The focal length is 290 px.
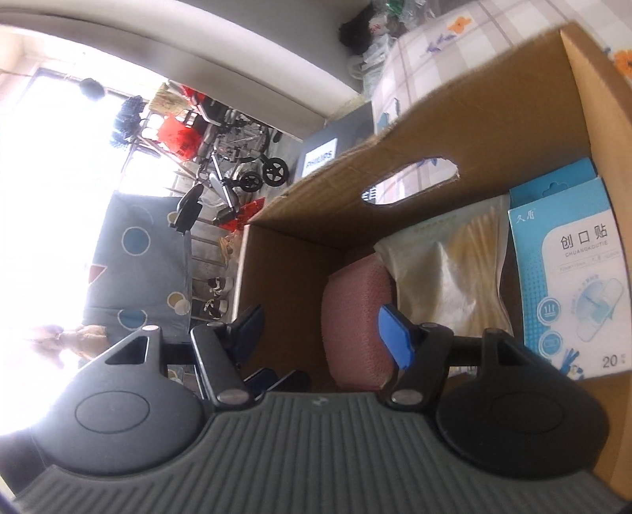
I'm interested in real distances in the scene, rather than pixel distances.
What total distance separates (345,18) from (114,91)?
2189 millimetres

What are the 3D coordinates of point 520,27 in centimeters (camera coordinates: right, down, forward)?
(22.3, -24.0, 20.5)

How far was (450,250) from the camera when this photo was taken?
19.3 centimetres

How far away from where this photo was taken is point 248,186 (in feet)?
6.587

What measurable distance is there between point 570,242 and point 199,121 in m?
2.055

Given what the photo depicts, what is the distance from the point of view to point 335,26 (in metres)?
1.391

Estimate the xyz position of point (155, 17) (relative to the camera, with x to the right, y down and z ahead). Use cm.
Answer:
(-77.8, -104.9, 91.1)

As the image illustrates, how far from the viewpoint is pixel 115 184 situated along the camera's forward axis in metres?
1.933

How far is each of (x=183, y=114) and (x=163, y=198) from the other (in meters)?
0.701

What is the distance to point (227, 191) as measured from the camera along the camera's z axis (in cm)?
169.7

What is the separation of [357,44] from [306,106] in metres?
0.477

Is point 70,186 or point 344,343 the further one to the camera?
point 70,186

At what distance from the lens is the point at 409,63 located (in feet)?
1.210

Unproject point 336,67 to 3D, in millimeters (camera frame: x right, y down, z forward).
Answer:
(76, -917, 1358)

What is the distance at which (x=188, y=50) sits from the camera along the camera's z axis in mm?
1149

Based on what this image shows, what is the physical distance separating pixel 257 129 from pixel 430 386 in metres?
1.915

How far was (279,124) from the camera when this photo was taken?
1.511 meters

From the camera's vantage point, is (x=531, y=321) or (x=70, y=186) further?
(x=70, y=186)

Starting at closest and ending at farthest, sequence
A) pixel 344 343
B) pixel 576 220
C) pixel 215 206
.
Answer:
1. pixel 576 220
2. pixel 344 343
3. pixel 215 206

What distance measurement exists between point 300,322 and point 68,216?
8.177 feet

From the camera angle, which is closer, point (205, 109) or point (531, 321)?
point (531, 321)

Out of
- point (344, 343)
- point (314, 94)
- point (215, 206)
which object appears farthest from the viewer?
point (215, 206)

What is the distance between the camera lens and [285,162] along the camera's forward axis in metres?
1.865
